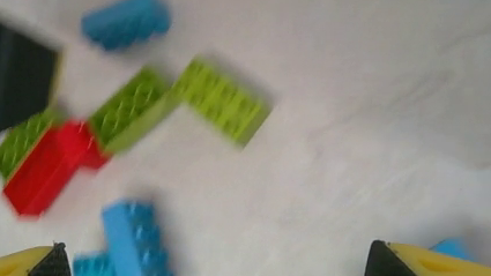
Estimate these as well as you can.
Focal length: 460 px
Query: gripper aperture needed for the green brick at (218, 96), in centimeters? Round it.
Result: 3 cm
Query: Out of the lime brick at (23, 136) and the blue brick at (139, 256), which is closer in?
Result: The blue brick
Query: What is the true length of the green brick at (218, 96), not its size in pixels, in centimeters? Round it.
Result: 6 cm
